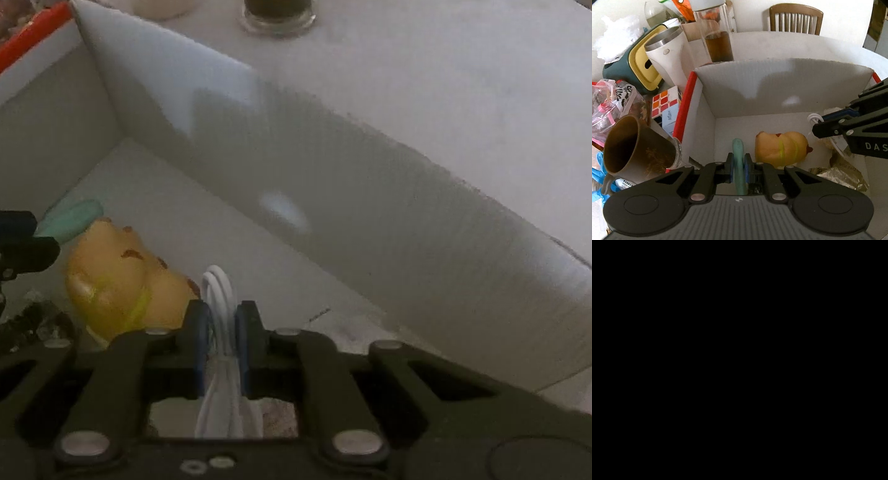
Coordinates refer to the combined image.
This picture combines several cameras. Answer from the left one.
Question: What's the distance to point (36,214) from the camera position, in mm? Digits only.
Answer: 245

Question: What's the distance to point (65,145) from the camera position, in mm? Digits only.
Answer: 237

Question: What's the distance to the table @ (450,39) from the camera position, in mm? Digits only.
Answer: 316

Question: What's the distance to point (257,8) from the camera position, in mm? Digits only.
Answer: 305

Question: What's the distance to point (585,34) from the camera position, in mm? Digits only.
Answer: 321

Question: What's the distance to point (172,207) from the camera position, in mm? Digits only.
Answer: 252

